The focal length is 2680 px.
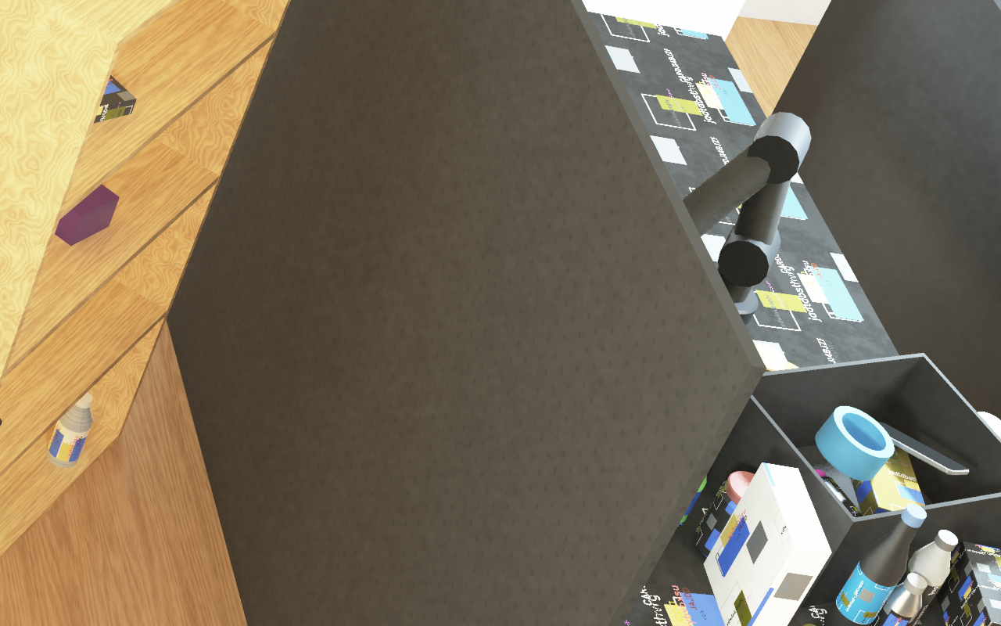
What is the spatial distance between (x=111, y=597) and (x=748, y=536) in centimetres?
131.0

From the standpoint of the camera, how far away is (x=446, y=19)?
410.2 centimetres

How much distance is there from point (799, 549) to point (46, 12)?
122.5cm

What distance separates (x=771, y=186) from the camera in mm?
4134

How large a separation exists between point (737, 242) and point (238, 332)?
102.9 centimetres

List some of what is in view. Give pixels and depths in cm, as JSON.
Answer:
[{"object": "box", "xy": [767, 551], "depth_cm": 359.1}, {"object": "phone", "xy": [924, 452], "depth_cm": 392.0}]

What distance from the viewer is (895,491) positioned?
12.701 ft

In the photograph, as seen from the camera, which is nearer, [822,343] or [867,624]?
[867,624]

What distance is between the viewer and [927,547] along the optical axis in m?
3.740

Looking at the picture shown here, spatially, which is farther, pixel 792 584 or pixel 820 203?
pixel 820 203

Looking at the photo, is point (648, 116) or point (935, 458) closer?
point (935, 458)

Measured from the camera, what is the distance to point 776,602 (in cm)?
358.9

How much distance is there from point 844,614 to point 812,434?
416mm

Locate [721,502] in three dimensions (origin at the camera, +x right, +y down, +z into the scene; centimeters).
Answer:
(30.7, 26.4, 372.7)

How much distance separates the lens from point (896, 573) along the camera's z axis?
3.666 m

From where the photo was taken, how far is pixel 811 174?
5071 millimetres

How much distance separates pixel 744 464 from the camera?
12.574 ft

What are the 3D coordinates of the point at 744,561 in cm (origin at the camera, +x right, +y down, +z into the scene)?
(33.2, 33.8, 364.7)
